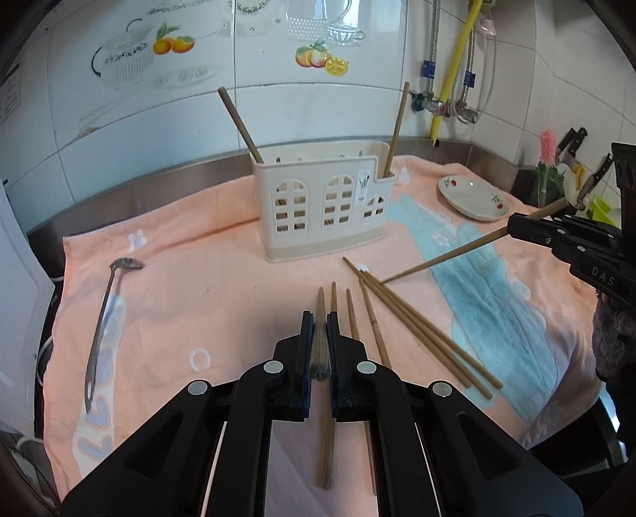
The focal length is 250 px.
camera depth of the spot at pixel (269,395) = 0.07 meters.
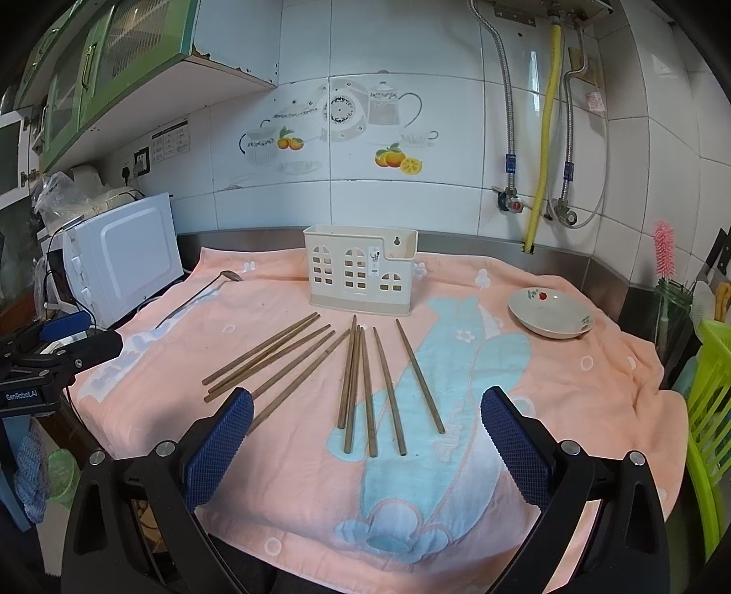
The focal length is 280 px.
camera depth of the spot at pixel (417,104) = 0.46 meters.
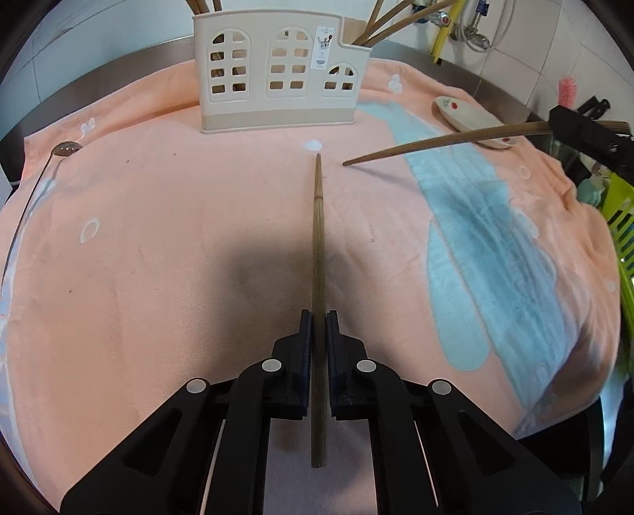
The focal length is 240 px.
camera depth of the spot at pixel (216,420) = 0.06 meters.
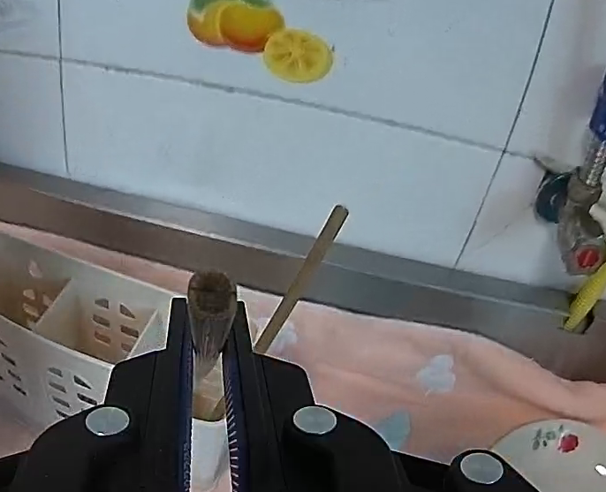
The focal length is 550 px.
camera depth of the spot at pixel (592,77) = 0.32 meters.
